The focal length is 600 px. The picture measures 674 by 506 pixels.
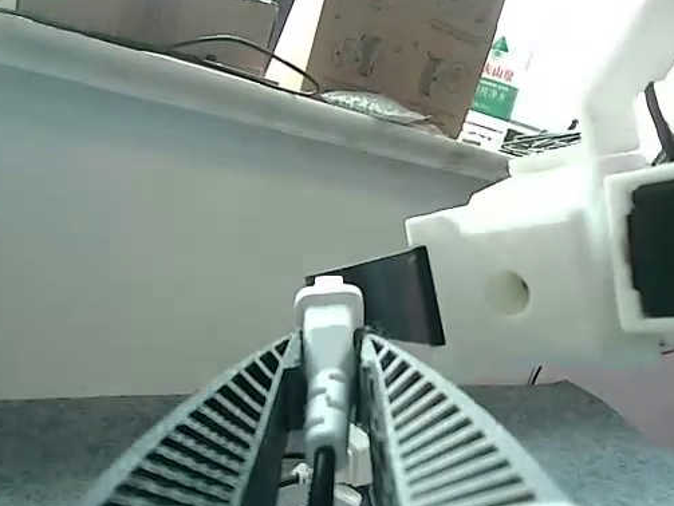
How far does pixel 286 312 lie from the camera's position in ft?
1.831

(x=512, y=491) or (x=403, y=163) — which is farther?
(x=403, y=163)

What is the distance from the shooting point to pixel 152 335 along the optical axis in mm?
499

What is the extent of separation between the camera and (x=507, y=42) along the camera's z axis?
0.650 meters

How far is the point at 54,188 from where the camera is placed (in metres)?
0.429

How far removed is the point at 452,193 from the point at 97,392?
1.230ft

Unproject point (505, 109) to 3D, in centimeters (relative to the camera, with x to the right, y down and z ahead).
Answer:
(19.1, -16.3, 68.5)

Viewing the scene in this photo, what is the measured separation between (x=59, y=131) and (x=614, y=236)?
39.0 centimetres

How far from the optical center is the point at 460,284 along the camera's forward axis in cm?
15.3

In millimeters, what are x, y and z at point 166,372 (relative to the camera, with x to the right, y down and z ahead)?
(-144, 102, 516)

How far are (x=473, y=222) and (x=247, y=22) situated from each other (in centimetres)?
36.6

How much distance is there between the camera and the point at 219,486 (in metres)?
0.087

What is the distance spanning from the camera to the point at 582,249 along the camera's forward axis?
13.3 centimetres

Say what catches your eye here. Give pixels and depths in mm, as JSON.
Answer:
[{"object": "white plug", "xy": [330, 367], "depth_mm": 126}]

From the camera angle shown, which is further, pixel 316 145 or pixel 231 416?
pixel 316 145

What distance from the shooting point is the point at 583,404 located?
29.55 inches

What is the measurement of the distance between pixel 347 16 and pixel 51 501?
0.423m
